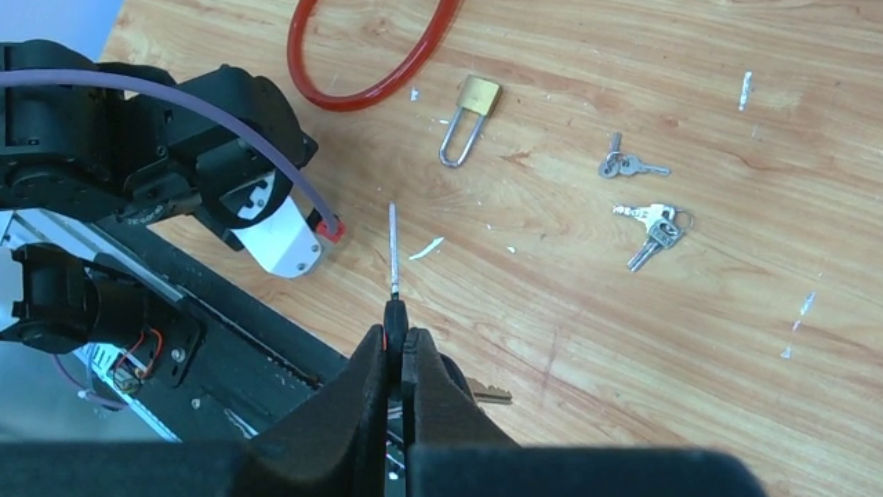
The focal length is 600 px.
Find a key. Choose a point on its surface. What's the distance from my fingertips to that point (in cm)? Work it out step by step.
Where the fingertips would meet: pixel (403, 341), depth ≈ 14.9 cm
Key: pixel (665, 232), depth ≈ 39.1 cm
Forward = object depth - fingertip depth = 39.1 - 14.9 = 24.2 cm
Right of the fingertips ≈ 16.4 cm
Down from the fingertips ≈ -4.0 cm
Distance = sqrt(forward^2 + right^2 + down^2) = sqrt(24.2^2 + 16.4^2 + (-4.0)^2) = 29.5 cm
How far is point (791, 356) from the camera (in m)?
0.351
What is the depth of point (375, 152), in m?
0.518
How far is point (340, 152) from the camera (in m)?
0.537
